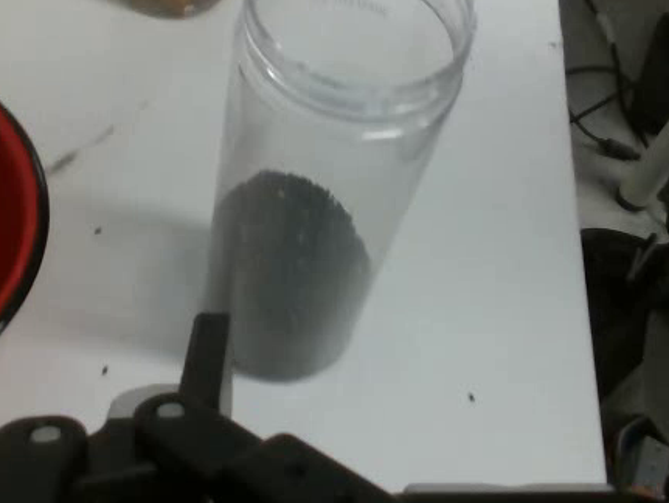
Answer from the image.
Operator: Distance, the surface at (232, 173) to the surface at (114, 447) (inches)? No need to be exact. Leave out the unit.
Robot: 6
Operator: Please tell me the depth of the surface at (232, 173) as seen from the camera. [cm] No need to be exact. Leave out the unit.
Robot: 28
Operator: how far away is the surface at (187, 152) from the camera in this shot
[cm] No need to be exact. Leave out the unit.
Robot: 42
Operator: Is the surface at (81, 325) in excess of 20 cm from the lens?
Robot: Yes
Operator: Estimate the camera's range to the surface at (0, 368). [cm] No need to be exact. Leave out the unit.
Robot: 36
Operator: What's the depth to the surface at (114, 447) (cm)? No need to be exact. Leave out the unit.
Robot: 14
